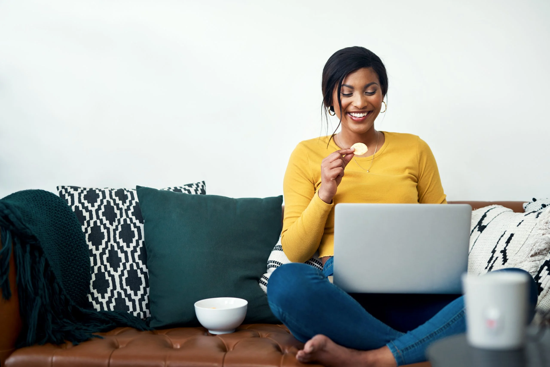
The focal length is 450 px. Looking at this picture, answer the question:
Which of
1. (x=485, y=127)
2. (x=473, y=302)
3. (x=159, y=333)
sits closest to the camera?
(x=473, y=302)

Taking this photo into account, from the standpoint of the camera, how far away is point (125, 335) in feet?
4.33

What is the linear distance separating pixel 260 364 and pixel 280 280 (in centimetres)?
21

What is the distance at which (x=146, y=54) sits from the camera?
2.01 meters

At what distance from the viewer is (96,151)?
6.59ft

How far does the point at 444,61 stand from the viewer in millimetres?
1923

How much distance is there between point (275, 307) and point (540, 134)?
1423mm

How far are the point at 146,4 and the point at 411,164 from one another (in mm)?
1341

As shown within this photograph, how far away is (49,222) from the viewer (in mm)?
1405

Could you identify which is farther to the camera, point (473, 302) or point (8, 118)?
point (8, 118)

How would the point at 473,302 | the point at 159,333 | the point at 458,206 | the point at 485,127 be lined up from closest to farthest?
the point at 473,302
the point at 458,206
the point at 159,333
the point at 485,127

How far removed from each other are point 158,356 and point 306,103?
123 cm

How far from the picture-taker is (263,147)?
6.57ft

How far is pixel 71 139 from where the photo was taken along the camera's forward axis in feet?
6.57

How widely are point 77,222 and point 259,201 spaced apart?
62cm

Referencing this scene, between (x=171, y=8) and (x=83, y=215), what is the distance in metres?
1.01

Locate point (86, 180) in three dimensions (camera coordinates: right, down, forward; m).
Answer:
(-0.83, -0.01, 2.01)

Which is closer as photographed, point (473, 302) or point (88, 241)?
point (473, 302)

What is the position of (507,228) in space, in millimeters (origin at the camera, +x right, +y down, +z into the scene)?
(708, 137, 1385)

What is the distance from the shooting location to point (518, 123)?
190cm

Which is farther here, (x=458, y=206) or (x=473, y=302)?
(x=458, y=206)

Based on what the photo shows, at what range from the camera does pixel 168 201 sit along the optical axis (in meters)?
1.55

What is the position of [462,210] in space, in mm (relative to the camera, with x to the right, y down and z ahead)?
(430, 61, 1039)
